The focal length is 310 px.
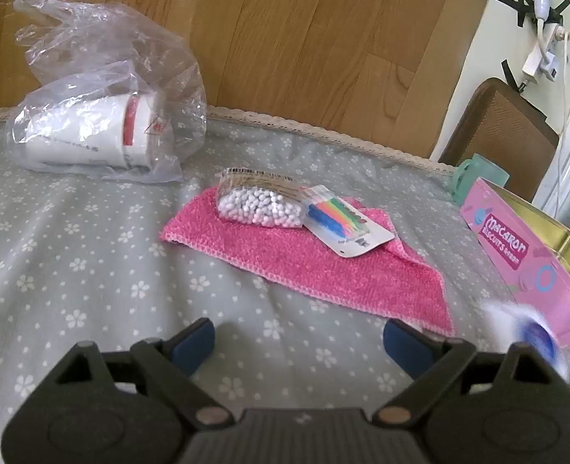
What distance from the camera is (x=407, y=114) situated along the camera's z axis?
436 millimetres

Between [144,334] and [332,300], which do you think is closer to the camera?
[144,334]

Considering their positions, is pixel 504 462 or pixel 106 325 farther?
pixel 106 325

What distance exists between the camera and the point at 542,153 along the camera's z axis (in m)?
0.502

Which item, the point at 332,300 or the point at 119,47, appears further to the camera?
the point at 119,47

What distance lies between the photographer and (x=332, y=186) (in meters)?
0.395

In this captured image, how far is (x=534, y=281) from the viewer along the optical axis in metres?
0.246

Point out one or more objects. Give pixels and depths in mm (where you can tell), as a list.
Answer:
- green mug [477, 174]
- taped-up wall plug [542, 55]
- macaron biscuit tin [543, 272]: 233 mm
- pink towel [316, 264]: 218 mm
- table [88, 264]: 166 mm

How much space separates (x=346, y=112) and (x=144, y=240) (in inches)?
13.36

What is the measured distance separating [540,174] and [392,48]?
501mm

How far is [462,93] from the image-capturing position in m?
0.422

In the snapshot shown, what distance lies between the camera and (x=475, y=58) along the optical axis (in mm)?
385

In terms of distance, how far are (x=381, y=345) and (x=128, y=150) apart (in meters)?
0.269

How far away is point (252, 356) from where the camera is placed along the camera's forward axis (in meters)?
0.148

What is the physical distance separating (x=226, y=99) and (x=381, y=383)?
0.369 metres

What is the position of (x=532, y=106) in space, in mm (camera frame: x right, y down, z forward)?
(506, -271, 443)

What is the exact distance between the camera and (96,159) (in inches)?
10.04

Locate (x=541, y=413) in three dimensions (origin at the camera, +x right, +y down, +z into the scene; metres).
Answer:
(0.058, 0.041, 0.042)
